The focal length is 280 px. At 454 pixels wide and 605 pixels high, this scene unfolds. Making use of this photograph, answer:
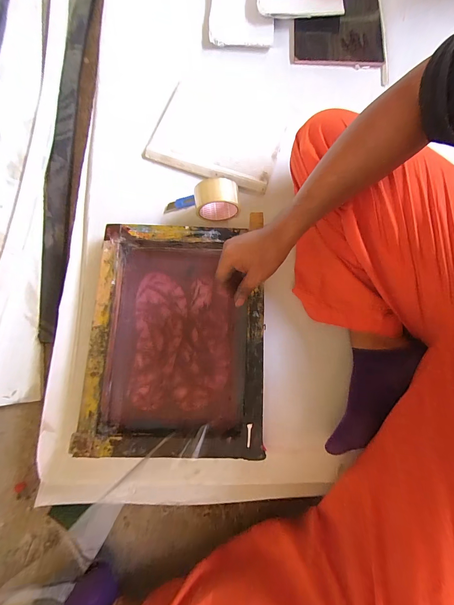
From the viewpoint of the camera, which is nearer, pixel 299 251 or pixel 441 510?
pixel 441 510

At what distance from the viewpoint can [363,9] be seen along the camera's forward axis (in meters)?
0.572

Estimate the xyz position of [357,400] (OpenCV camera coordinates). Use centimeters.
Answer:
(22.5, 16.2, 47.2)

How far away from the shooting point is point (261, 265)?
39.8 cm

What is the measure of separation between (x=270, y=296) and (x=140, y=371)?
0.906 feet

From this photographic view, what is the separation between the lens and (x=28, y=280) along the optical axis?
2.079ft

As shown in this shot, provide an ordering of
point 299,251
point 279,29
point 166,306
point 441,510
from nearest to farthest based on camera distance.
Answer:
point 441,510
point 299,251
point 166,306
point 279,29

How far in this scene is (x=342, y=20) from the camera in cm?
58.7

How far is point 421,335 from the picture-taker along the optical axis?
42.6 centimetres

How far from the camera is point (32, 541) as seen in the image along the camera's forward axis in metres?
0.562

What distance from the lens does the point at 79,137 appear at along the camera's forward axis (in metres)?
0.694

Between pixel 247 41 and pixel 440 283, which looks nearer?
pixel 440 283

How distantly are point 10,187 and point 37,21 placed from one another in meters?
0.492

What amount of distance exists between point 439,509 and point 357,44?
1008 millimetres

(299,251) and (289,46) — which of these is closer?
(299,251)

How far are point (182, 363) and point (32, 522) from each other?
38.8 centimetres

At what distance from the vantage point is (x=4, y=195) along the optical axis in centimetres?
67.5

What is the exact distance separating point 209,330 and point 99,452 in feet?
0.849

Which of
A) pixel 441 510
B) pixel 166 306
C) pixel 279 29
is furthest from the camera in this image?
pixel 279 29

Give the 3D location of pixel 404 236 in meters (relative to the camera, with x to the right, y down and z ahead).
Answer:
(0.281, -0.106, 0.402)

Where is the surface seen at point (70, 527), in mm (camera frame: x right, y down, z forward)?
(-277, 398, 573)

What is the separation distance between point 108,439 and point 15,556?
10.69 inches

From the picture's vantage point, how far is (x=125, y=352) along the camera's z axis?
1.736ft
